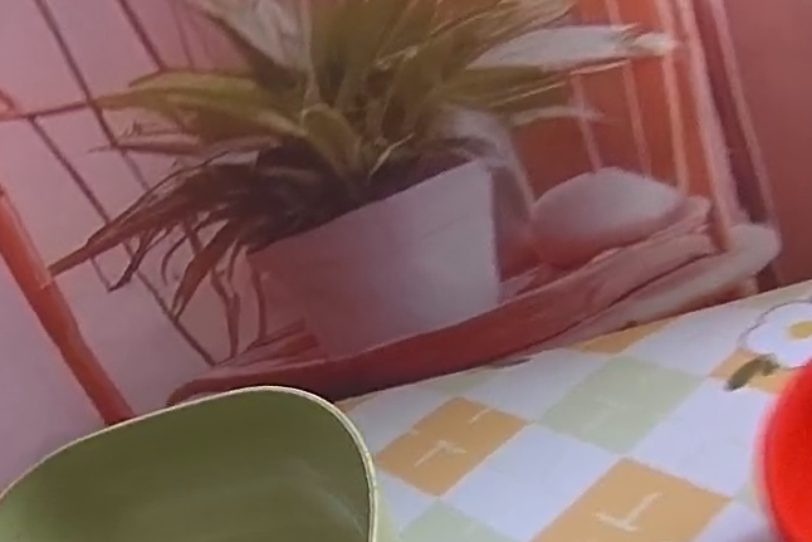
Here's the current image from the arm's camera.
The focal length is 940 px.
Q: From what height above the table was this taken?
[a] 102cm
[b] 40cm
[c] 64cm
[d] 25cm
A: d
